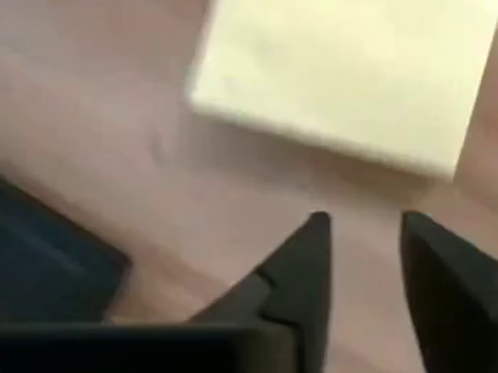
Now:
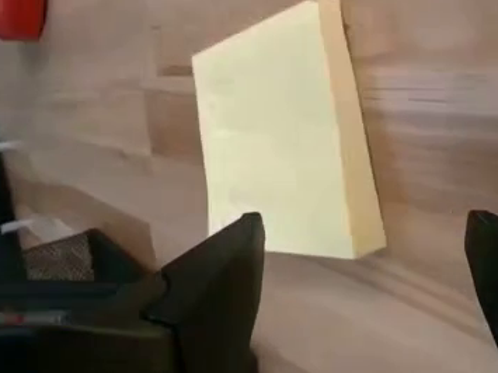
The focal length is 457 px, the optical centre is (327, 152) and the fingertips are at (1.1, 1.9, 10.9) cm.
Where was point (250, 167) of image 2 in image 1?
[313, 23]
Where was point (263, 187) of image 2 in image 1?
[320, 52]
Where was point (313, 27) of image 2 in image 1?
out of view
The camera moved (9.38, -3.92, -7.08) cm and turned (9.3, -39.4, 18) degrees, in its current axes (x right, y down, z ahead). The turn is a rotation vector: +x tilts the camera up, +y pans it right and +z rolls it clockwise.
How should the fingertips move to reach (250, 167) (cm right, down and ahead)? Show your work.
Same point in image 1: (313, 23)
Lens distortion: small
With the camera's turn undone = (313, 23) rotated by (-9.3, 39.4, -18) degrees = (627, 39)
Parallax in x = 627 − 250 = 377 px
Pixels from centre = 627 − 327 = 300 px
Depth = (focal length × move right − pixels from centre × move ahead) / parallax = (457 × 9.38 − 300 × (-7.08)) / 377 = (4286.66 − (-2124)) / 377 = 6410.66 / 377 = 17.0 cm
Right of the camera = (x − centre x) × depth / focal length = (250 − 327) × 17.0 / 457 = -2.9 cm
Down from the camera = (y − centre y) × depth / focal length = (167 − 152) × 17.0 / 457 = 0.6 cm
Offset = (right, down, depth) − fingertips = (-2.9, 0.6, 17.0) − (1.1, 1.9, 10.9) = (-4.0, -1.3, 6.1) cm
Between the fingers? no
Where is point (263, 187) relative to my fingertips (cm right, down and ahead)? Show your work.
Same point in image 1: (320, 52)
Lens distortion: small
With the camera's turn undone = (320, 52) rotated by (-9.3, 39.4, -18) degrees = (650, 65)
Parallax in x = 650 − 263 = 387 px
Pixels from centre = 650 − 327 = 323 px
Depth = (focal length × move right − pixels from centre × move ahead) / parallax = (457 × 9.38 − 323 × (-7.08)) / 387 = (4286.66 − (-2286.84)) / 387 = 6573.5 / 387 = 17.0 cm
Right of the camera = (x − centre x) × depth / focal length = (263 − 327) × 17.0 / 457 = -2.4 cm
Down from the camera = (y − centre y) × depth / focal length = (187 − 152) × 17.0 / 457 = 1.3 cm
Offset = (right, down, depth) − fingertips = (-2.4, 1.3, 17.0) − (1.1, 1.9, 10.9) = (-3.5, -0.6, 6.1) cm
Between the fingers? no
